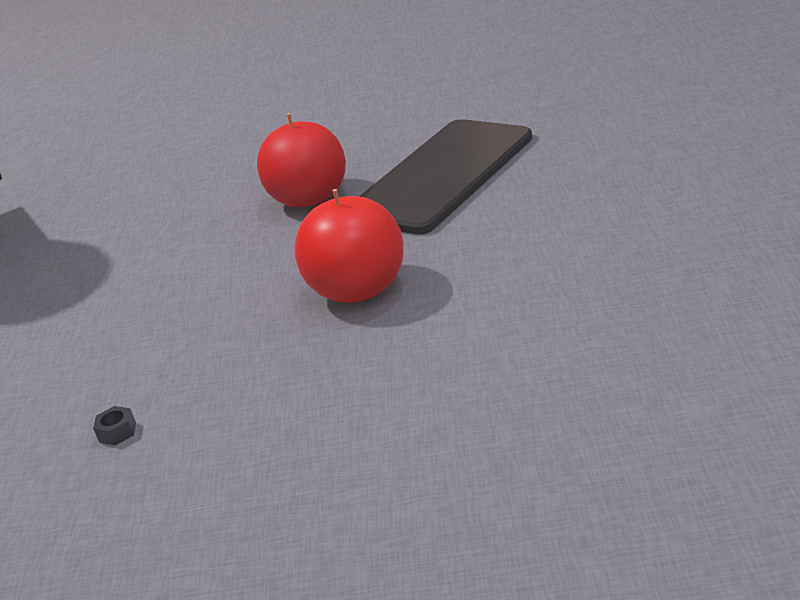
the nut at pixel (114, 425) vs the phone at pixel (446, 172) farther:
The phone.
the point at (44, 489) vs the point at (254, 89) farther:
The point at (254, 89).
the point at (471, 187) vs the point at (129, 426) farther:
The point at (471, 187).
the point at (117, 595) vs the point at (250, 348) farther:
The point at (250, 348).
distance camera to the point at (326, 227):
25.2 in.
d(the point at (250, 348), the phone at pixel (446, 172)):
8.2 in.
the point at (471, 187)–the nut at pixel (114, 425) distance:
11.5 in.
